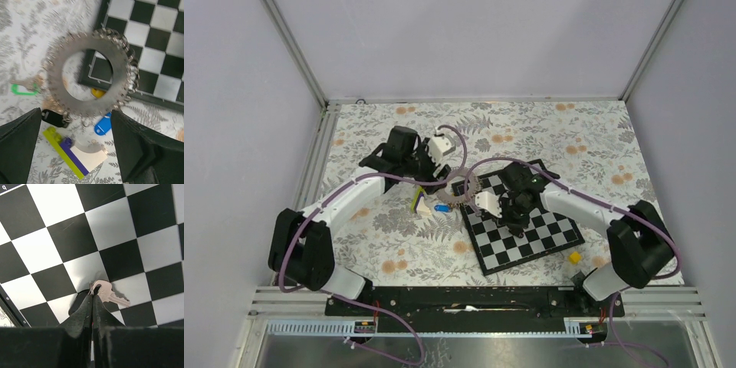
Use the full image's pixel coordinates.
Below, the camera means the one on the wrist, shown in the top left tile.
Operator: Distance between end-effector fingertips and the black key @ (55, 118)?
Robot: 0.147 metres
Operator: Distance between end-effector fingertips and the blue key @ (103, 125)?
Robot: 0.146 metres
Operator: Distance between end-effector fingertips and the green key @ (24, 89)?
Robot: 0.177 metres
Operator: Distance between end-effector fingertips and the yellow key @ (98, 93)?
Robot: 0.140 metres
